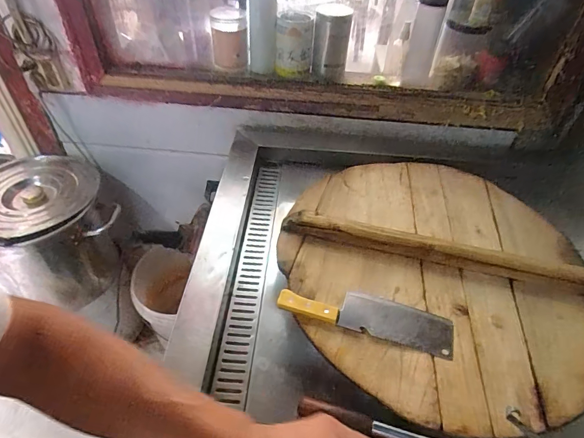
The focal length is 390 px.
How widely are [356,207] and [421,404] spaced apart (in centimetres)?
39.6

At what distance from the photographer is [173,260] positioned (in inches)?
52.85

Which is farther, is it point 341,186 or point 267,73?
point 267,73

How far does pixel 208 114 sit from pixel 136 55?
0.736 feet

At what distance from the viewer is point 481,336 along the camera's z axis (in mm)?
584

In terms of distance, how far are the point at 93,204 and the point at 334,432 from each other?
95.3cm

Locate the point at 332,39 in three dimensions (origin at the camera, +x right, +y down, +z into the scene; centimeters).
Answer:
(9.7, -42.7, 91.3)

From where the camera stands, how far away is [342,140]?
100.4 cm

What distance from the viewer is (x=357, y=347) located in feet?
1.847

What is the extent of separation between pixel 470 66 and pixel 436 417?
2.497 ft

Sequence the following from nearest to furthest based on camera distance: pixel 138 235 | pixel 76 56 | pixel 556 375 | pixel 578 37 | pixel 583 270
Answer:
pixel 556 375
pixel 583 270
pixel 578 37
pixel 76 56
pixel 138 235

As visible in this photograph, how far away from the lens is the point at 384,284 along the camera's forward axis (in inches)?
25.21

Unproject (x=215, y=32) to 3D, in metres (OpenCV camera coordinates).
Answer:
(-0.182, -0.444, 0.918)

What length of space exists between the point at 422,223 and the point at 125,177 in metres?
0.881

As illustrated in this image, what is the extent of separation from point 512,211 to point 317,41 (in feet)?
1.798

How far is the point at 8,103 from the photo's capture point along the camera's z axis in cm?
104.4

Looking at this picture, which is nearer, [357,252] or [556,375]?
[556,375]

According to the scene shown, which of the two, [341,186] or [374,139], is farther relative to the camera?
[374,139]

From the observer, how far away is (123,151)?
3.630 ft

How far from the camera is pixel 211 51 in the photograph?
3.108 ft

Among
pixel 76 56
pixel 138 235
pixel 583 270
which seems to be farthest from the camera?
pixel 138 235

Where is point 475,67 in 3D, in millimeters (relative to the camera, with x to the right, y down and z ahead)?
(427, -351, 887)

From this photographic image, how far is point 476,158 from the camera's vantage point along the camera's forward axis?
0.984 metres
